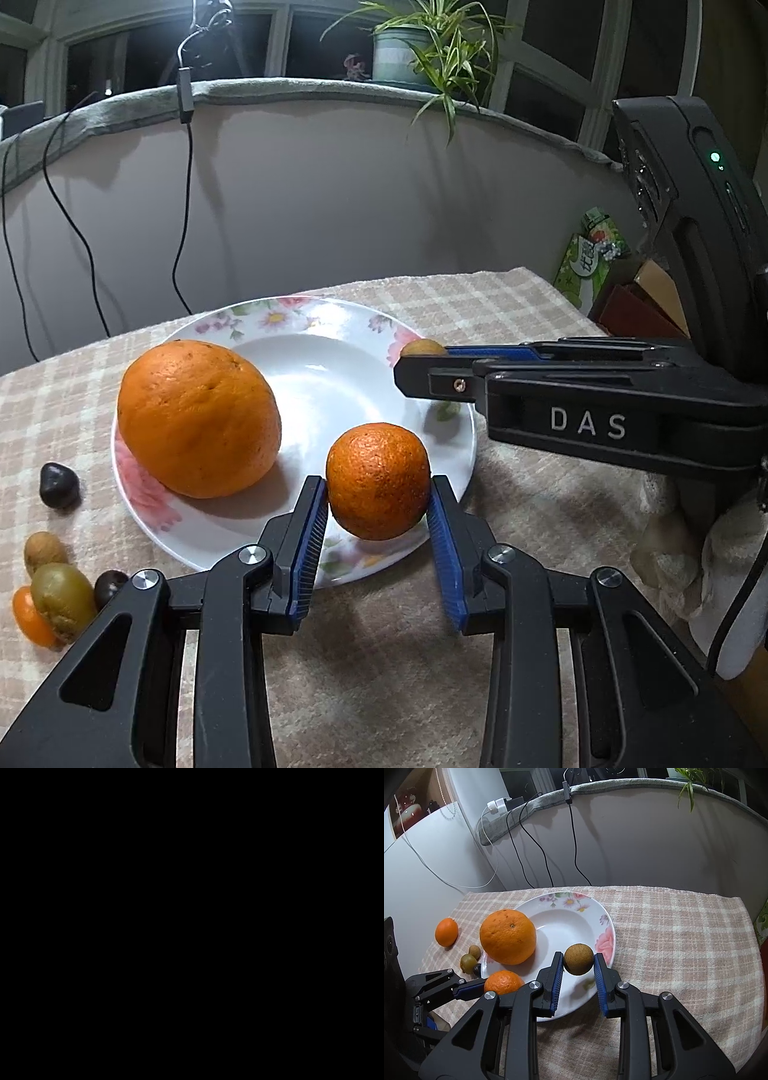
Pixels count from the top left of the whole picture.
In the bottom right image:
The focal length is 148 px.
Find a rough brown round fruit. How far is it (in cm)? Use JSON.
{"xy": [579, 962], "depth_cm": 11.1}
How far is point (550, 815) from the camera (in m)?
0.332
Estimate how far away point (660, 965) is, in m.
0.141
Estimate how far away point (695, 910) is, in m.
0.170
